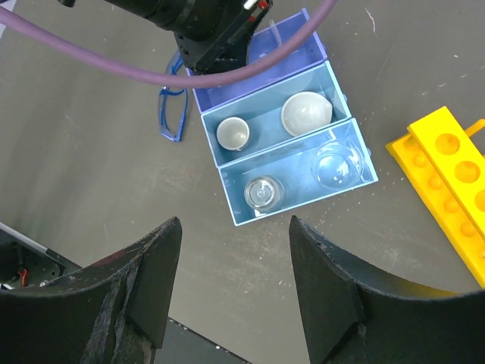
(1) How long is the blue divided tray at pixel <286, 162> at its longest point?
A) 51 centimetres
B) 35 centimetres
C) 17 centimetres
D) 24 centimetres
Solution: C
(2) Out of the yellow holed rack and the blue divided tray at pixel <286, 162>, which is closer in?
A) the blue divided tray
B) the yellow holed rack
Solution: B
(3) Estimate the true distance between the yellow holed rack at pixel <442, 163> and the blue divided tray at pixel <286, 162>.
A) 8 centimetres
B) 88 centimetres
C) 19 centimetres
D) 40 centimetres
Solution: C
